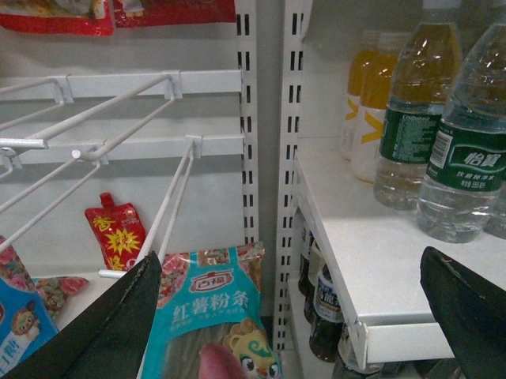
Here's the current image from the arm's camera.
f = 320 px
1. What's the planar correction from the current tool axis to the teal packet at (209, 309)? No need to be exact.
Translate 85 mm to the left and 326 mm down.
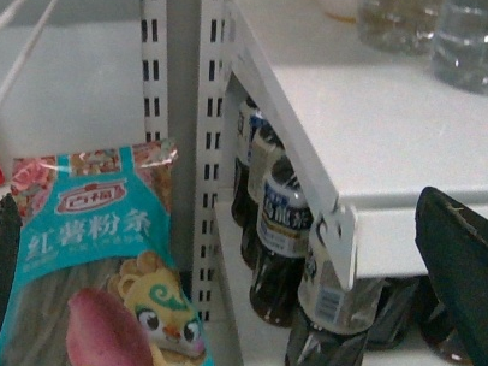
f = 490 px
2. What's the planar correction from the current tool axis to the snack packet at (95, 282)? No need to be exact.
Translate 72 mm to the left and 258 mm down.
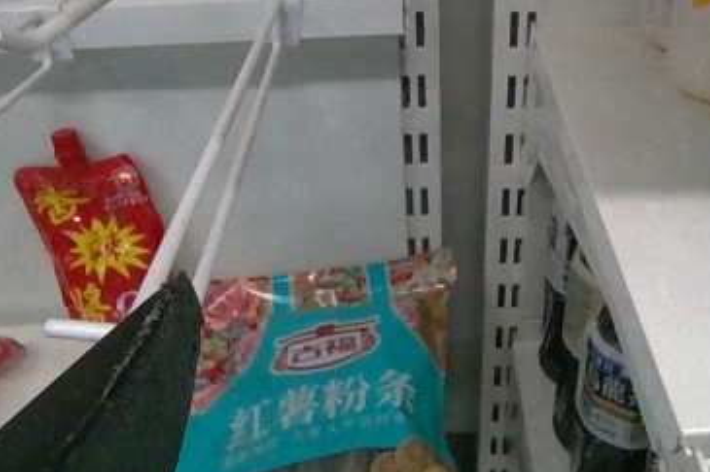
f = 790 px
3. What's the planar correction from the current tool axis to the teal packet at (333, 434)? No need to be exact.
Translate 76 mm to the left and 324 mm down.
